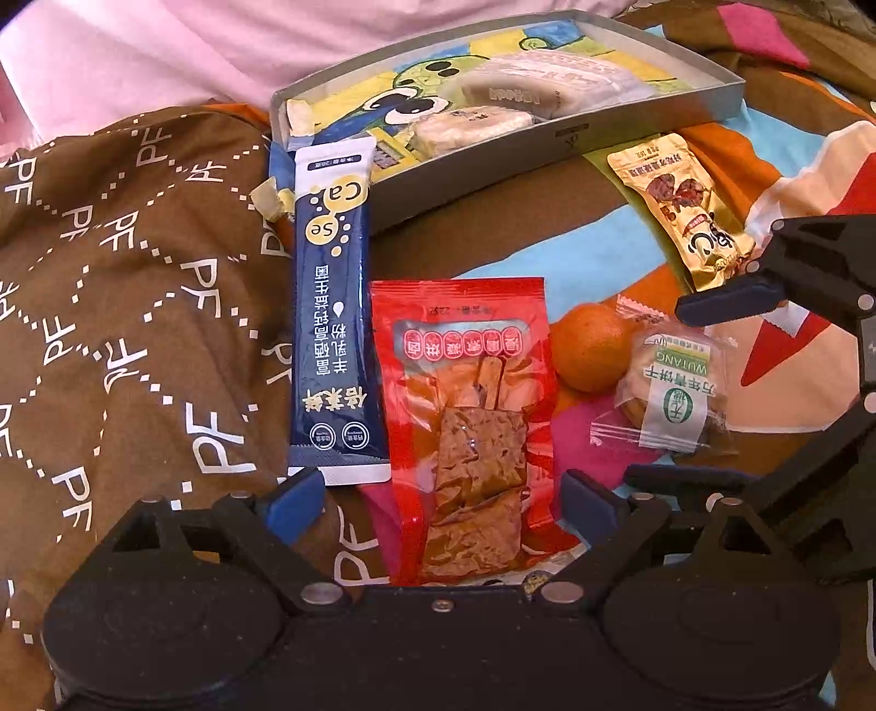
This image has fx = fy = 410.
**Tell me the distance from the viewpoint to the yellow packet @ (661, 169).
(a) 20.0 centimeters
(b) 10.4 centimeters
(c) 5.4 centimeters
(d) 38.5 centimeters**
(a)

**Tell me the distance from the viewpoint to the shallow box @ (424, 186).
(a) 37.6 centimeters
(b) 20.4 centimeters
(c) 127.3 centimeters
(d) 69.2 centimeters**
(b)

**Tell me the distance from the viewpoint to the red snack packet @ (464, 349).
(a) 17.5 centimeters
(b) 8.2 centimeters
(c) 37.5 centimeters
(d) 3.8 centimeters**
(a)

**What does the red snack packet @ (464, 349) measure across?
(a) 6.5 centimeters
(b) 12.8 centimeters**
(a)

